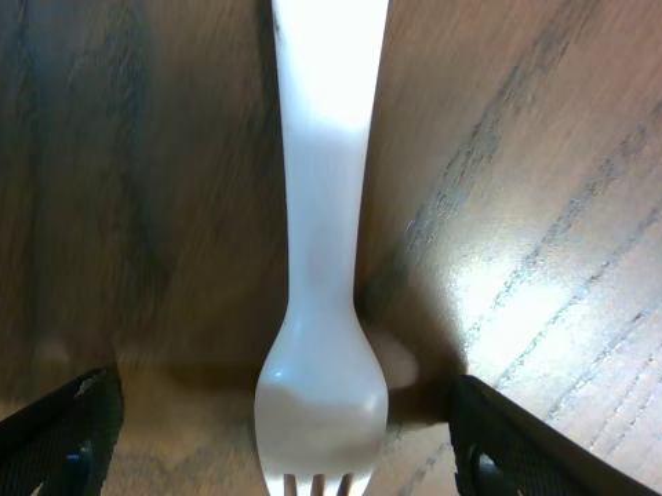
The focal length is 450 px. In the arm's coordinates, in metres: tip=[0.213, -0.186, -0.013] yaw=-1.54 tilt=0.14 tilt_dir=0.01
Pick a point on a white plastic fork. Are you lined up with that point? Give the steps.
White plastic fork: pixel (320, 393)
Going straight down, the gripper lands at: (277, 410)
Gap right in the image ≈ 0.008 m
Gap up in the image ≈ 0.010 m
Image right, in the arm's axes = (cos(yaw), sin(yaw)) = (cos(-1.54), sin(-1.54)) = (0.031, -1.000)
Image up, in the arm's axes = (-sin(yaw), cos(yaw)) = (1.000, 0.031)
Move = gap right × image right + gap up × image up = 0.008 × (0.031, -1.000) + 0.010 × (1.000, 0.031) = (0.010, -0.008) m
Goal = tip + move = (0.213, -0.186) + (0.010, -0.008) = (0.223, -0.194) m
Length of the move = √(0.010² + (-0.008)²) = 0.013 m
Lined up (within 0.02 m)? 0.013 < 0.02, so yes
